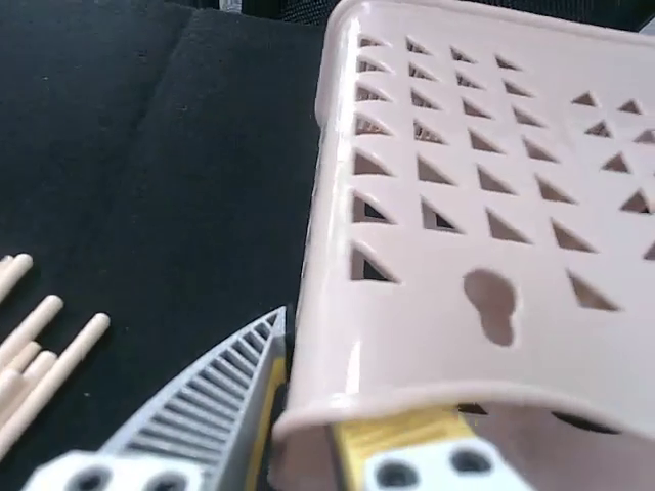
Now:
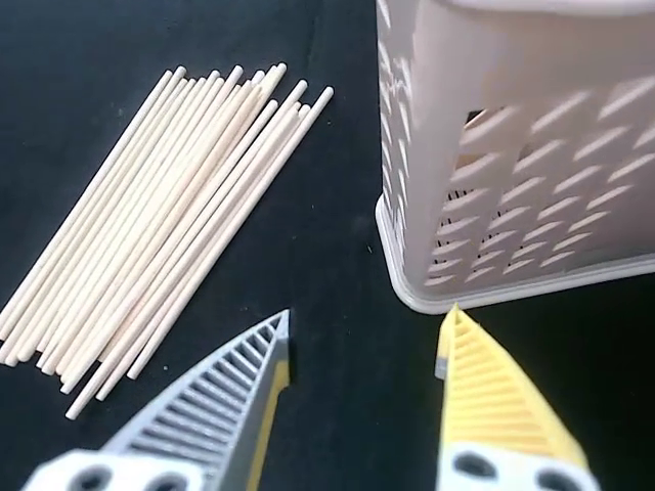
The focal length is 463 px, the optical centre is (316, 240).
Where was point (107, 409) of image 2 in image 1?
out of view
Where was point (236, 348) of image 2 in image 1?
on the gripper
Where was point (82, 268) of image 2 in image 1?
out of view
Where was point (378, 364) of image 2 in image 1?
out of view
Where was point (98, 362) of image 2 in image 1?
out of view
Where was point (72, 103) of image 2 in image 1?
out of view
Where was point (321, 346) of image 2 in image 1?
out of view
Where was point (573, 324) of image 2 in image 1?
out of view
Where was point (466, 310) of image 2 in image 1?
out of view
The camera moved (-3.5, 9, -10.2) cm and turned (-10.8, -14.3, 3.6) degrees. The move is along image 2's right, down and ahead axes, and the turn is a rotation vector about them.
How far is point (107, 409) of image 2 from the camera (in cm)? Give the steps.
Match in image 1: out of view, so can't triangulate
Estimated depth ≈ 21.9 cm
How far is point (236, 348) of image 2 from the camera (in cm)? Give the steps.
Match in image 1: it moves with the camera, so can't triangulate
Estimated depth ≈ 11.1 cm
